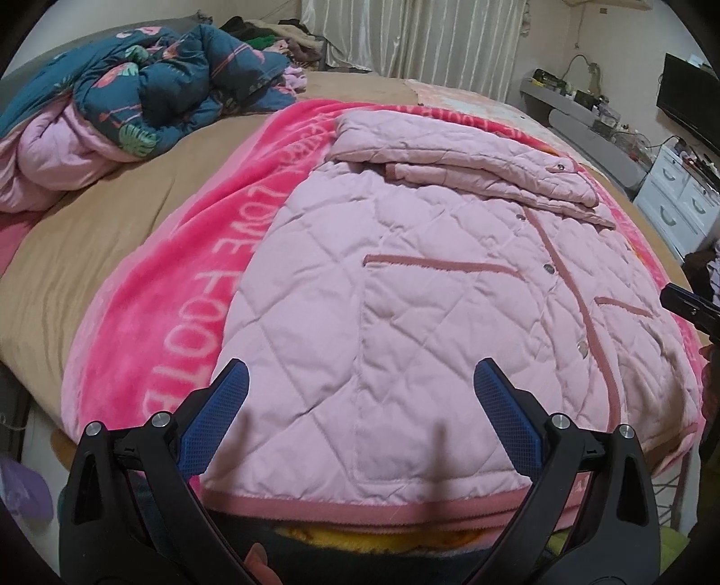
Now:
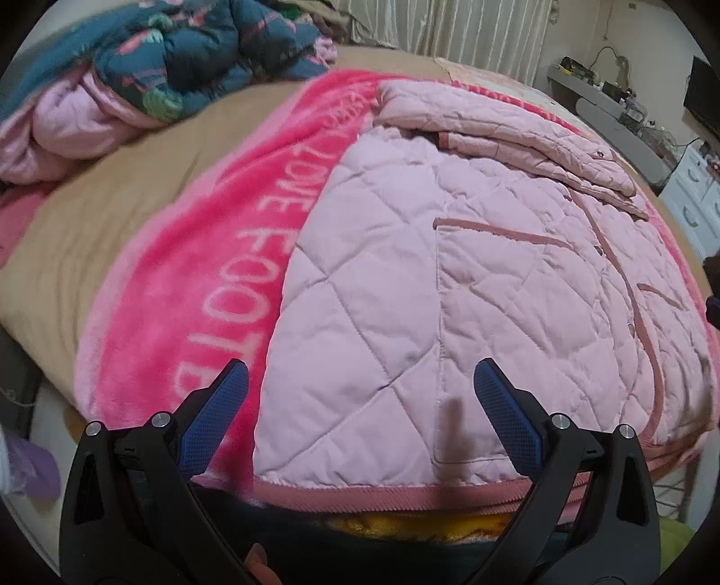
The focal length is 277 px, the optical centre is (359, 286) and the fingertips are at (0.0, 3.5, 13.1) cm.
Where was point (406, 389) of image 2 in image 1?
[324, 416]
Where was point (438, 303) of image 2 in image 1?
[358, 338]
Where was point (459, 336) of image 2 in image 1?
[375, 368]
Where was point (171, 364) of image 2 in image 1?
[139, 391]
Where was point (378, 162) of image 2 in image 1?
[318, 202]
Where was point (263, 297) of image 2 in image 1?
[212, 334]
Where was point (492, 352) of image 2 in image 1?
[406, 383]
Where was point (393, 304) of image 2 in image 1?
[312, 342]
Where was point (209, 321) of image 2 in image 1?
[170, 355]
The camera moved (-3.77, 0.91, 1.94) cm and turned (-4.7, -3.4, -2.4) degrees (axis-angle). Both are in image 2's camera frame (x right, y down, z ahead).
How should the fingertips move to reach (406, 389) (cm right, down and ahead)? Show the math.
Match in image 1: (324, 416)
Lens distortion: too large to triangulate
Estimated depth ≈ 12.8 cm
Right of the camera ≈ 2.3 cm
Down from the camera ≈ 5.1 cm
Offset = (right, down, depth) − fingertips = (2.3, 5.1, 12.8) − (0.0, 3.5, 13.1) = (2.3, 1.6, -0.3) cm
Would the fingertips close on that exact spot? maybe
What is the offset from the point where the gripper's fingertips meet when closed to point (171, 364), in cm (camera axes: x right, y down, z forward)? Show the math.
Match in image 1: (139, 391)
Lens distortion: too large to triangulate
Estimated depth ≈ 14.7 cm
Right of the camera ≈ -12.5 cm
Down from the camera ≈ 5.2 cm
Offset = (right, down, depth) − fingertips = (-12.5, 5.2, 14.7) − (0.0, 3.5, 13.1) = (-12.5, 1.7, 1.6) cm
Would the fingertips close on that exact spot? no
